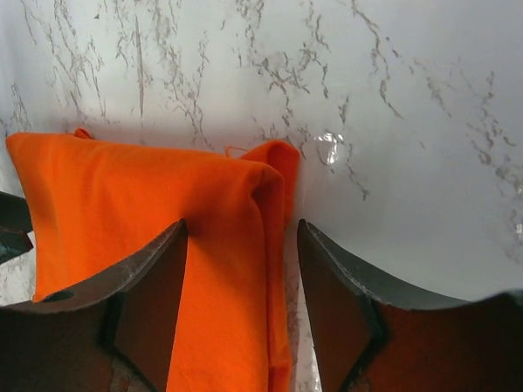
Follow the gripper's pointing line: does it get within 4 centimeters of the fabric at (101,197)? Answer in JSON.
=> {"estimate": false}
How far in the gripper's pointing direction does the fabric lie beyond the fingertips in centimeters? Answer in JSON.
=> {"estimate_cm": 2.5}
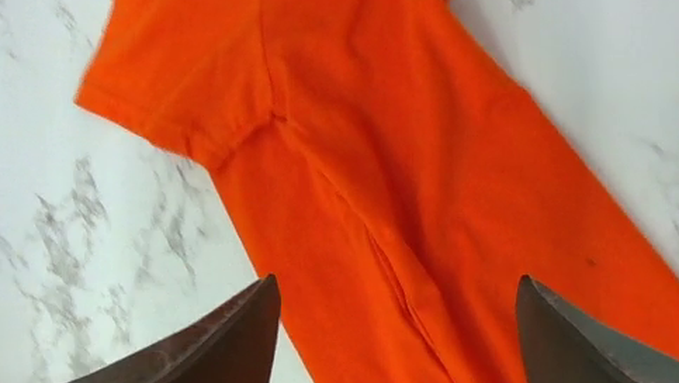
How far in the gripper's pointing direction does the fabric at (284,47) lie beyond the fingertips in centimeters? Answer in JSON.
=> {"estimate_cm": 20.3}
